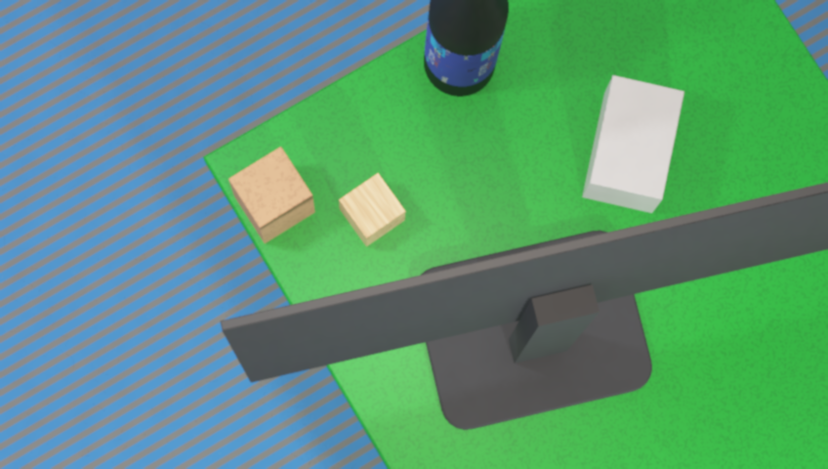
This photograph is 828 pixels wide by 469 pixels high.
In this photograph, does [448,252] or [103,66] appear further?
[103,66]

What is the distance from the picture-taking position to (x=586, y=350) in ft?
6.17

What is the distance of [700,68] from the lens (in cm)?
195.1

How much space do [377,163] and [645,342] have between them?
1.091 feet

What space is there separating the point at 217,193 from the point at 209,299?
5.77 inches

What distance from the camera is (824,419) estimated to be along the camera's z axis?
6.183ft

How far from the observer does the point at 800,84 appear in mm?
1951

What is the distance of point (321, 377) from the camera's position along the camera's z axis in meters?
2.49

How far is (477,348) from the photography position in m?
1.88

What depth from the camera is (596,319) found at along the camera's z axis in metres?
1.89

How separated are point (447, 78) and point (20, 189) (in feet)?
2.86

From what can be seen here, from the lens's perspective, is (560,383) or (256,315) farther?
(560,383)

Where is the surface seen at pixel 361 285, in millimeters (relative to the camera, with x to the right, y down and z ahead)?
(-54, 53, 1898)

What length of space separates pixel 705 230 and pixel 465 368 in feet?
1.52

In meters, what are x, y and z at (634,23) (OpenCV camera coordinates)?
(0.233, -0.223, 1.959)

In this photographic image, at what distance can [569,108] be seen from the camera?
1.94 meters

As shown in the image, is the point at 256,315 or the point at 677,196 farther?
the point at 677,196

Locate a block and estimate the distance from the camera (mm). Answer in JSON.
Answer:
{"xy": [372, 209], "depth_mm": 1864}
